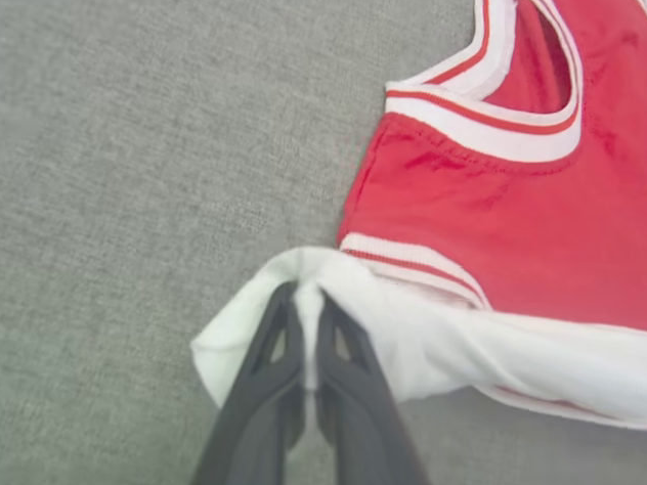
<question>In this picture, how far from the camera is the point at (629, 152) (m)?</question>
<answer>0.244 m</answer>
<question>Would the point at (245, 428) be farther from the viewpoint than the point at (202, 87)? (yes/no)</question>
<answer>No</answer>
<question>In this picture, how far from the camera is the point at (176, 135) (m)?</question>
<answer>0.165 m</answer>
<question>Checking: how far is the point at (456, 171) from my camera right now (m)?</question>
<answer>0.201 m</answer>
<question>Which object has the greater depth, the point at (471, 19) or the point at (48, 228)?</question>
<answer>The point at (471, 19)</answer>
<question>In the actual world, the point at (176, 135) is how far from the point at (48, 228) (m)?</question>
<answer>0.049 m</answer>
